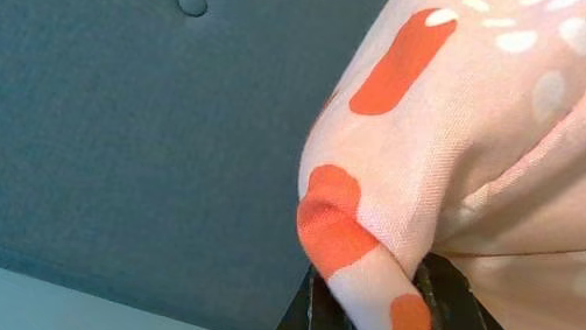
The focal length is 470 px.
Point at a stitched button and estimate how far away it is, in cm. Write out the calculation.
Position in the image: (192, 4)
Opposite edges: (177, 2), (206, 2)
Apparent size = 206 - 177 = 29 px
Actual size ≈ 2.2 cm
Distance = focal length · actual size / apparent size = 470 · 2.2 / 29 = 35.7 cm
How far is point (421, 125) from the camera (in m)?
0.07
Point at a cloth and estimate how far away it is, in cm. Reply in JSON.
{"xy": [503, 130], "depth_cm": 7.7}
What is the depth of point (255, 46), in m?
0.39
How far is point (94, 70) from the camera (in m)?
0.32
